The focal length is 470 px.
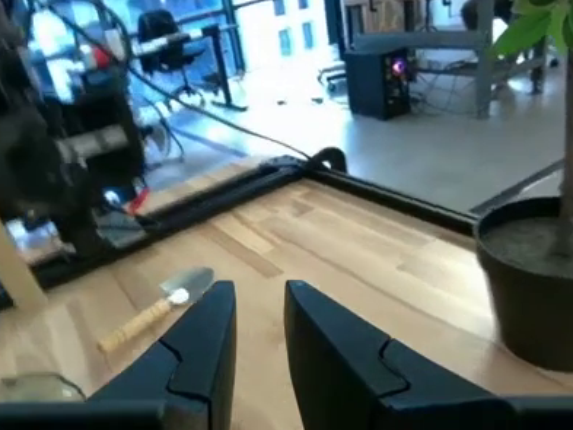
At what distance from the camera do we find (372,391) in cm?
6.4

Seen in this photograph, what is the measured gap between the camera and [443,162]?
2928 millimetres

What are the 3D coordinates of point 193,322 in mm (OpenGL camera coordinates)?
(-16, -19, -80)

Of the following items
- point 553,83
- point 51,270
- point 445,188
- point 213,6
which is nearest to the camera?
point 51,270

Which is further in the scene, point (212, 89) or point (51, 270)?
point (212, 89)

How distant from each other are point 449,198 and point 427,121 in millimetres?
1230

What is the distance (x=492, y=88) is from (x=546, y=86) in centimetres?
57.8

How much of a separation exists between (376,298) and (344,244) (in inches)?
4.54

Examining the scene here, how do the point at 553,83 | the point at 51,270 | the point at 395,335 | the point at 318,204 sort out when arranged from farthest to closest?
the point at 553,83, the point at 318,204, the point at 51,270, the point at 395,335

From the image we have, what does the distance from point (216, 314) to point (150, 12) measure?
5050 millimetres

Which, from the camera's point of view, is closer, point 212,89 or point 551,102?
point 551,102

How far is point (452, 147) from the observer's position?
3.10 m

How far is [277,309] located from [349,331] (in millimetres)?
426

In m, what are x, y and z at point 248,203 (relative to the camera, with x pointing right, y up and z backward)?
(-0.062, 0.018, -0.750)

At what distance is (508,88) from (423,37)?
2.699ft

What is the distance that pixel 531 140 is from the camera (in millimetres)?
2987

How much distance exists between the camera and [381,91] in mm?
3637

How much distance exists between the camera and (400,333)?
44.4cm

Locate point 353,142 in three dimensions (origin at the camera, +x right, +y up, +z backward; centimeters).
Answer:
(46.6, 52.1, -349.3)

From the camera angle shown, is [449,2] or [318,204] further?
[449,2]

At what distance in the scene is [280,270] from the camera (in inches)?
22.23

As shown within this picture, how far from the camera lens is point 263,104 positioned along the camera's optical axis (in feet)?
16.11

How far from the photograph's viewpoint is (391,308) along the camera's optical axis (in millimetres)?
476
